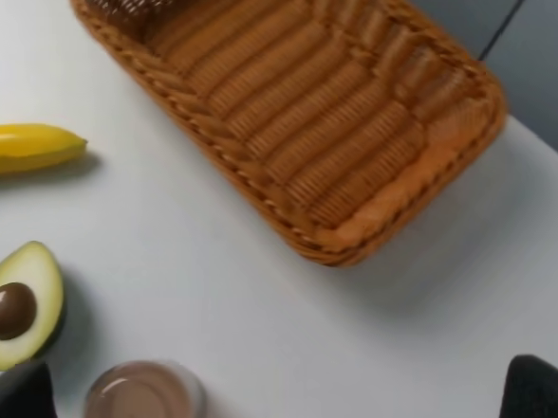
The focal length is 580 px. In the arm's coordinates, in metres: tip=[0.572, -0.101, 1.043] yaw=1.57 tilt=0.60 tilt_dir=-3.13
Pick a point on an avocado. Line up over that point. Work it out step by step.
Avocado: at (14, 308)
Going straight down, the gripper lands at: (251, 354)
Offset right in the image: about -0.160 m
Offset up in the image: about 0.031 m
Image right, in the arm's axes = (cos(yaw), sin(yaw)) = (cos(1.57), sin(1.57)) = (0.001, 1.000)
Image up, in the arm's axes = (-sin(yaw), cos(yaw)) = (-1.000, 0.001)
Move = offset right * image right + offset up * image up = -0.160 * (0.001, 1.000) + 0.031 * (-1.000, 0.001) = (-0.031, -0.160) m
New position = tip + move = (0.572, -0.101) + (-0.031, -0.160) = (0.541, -0.261) m
Distance to move = sqrt((-0.031)^2 + (-0.160)^2) = 0.163 m
Lined up already (within 0.02 m)? 0.163 >= 0.02, so no
